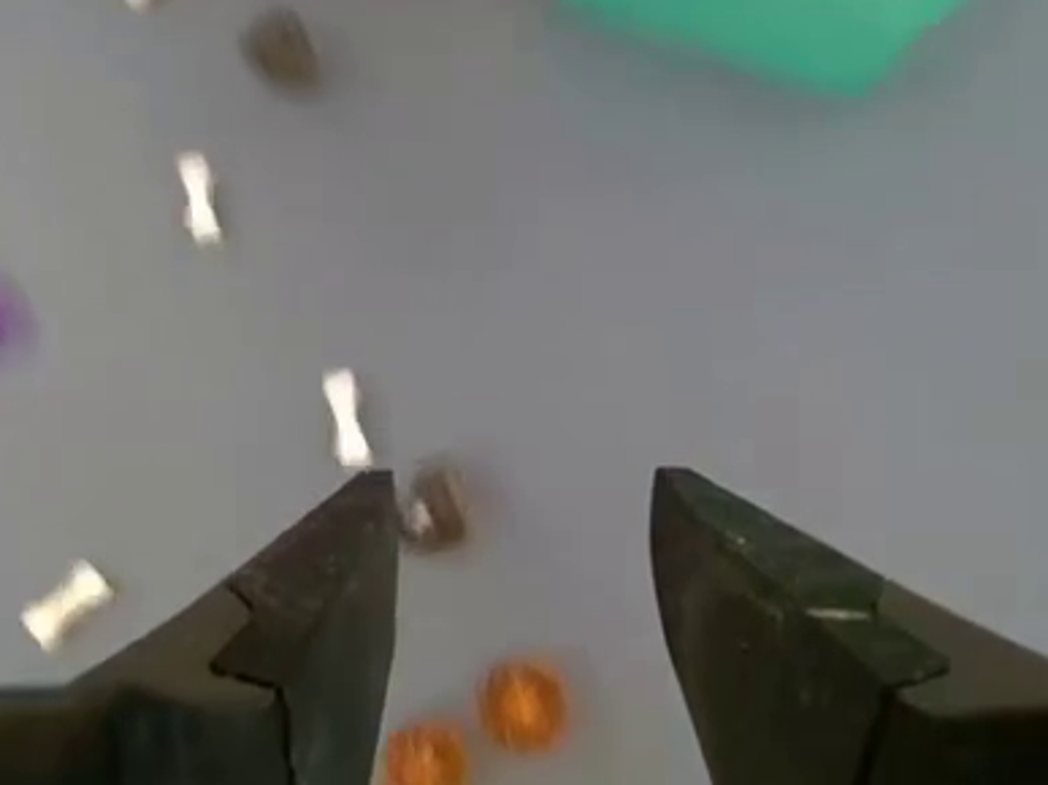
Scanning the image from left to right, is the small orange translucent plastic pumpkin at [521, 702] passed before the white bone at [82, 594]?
no
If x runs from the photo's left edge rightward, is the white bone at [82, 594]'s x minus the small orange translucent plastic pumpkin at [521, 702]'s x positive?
no
